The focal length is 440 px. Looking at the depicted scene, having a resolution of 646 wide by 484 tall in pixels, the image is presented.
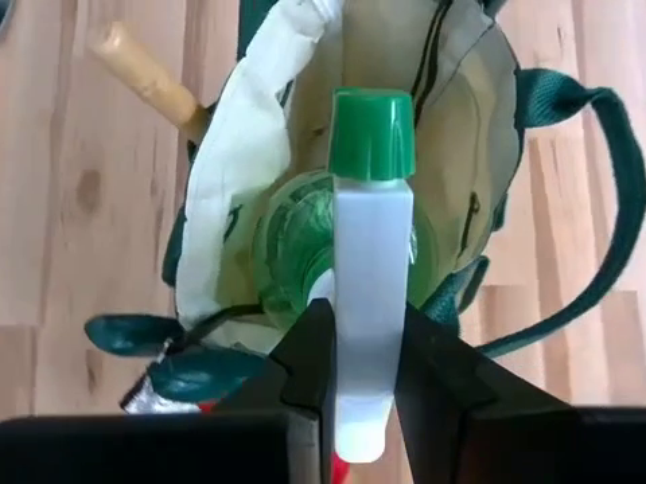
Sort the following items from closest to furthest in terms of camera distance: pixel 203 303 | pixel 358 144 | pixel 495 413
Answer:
pixel 495 413, pixel 358 144, pixel 203 303

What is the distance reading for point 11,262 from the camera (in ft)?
1.045

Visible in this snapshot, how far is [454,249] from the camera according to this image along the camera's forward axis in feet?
0.510

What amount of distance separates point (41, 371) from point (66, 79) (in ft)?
0.728

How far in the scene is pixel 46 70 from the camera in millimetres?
342

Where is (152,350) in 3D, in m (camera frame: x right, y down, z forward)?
(-0.062, 0.039, 0.159)

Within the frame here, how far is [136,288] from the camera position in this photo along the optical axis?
0.315 meters

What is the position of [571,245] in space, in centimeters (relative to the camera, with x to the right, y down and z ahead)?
(18.3, 0.2, 31.8)

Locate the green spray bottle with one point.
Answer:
(294, 242)

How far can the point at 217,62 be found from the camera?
0.343 meters

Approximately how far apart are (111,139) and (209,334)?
0.232m

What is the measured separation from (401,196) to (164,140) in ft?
0.977

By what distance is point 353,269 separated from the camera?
82 millimetres

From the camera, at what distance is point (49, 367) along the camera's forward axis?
307 mm

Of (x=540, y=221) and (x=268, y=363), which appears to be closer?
(x=268, y=363)

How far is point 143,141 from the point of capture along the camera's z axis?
1.092 ft

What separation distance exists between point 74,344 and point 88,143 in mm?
151

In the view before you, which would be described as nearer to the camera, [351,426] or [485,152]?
[351,426]
